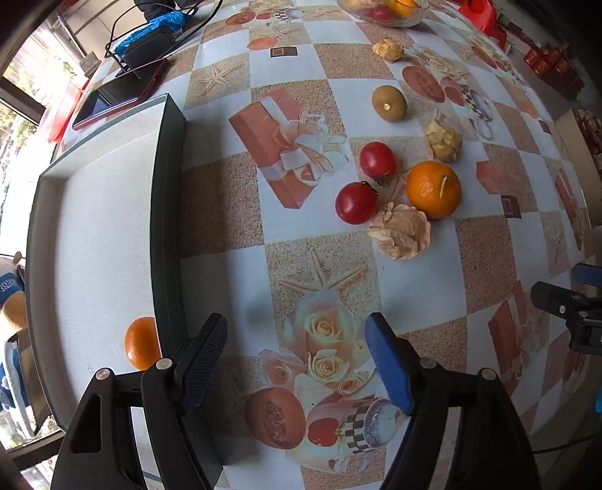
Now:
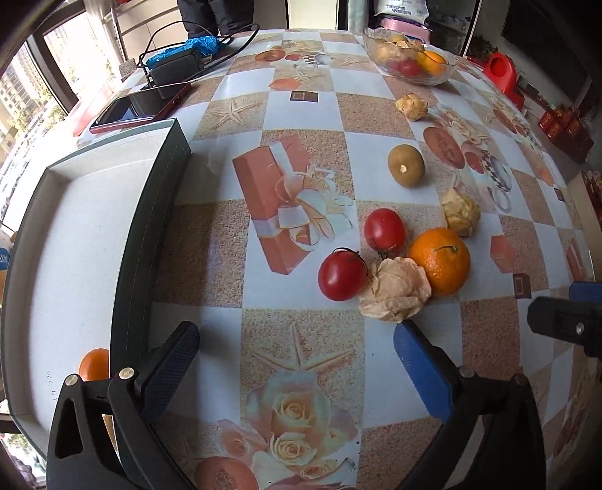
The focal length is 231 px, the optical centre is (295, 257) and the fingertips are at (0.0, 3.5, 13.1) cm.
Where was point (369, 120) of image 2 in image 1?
[349, 66]
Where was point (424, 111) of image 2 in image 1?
[401, 53]
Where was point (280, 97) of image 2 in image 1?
[260, 56]
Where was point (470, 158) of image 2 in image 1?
[450, 93]
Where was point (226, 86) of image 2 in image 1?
[203, 54]
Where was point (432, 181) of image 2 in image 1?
[415, 115]
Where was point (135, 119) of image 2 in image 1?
[118, 105]
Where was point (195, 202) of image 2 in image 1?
[201, 163]
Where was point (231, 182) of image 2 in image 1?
[232, 138]
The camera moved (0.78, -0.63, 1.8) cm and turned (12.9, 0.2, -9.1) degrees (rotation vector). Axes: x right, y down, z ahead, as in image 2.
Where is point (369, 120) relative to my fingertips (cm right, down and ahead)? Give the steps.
In image 1: (349, 66)
Lens distortion: too large to triangulate
Depth by eye ≈ 16.3 cm
Right of the camera ≈ 6.2 cm
Down from the camera ≈ -11.5 cm
Offset = (right, down, depth) − fingertips = (6.2, -11.5, 16.3) − (0.0, 3.5, 13.1) = (6.2, -15.0, 3.2) cm
Between the fingers? no
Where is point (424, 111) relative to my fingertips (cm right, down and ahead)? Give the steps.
In image 1: (401, 53)
Lens distortion: too large to triangulate
Depth by eye ≈ 15.1 cm
Right of the camera ≈ 11.5 cm
Down from the camera ≈ -12.9 cm
Offset = (right, down, depth) − fingertips = (11.5, -12.9, 15.1) − (0.0, 3.5, 13.1) = (11.5, -16.4, 2.0) cm
Between the fingers? no
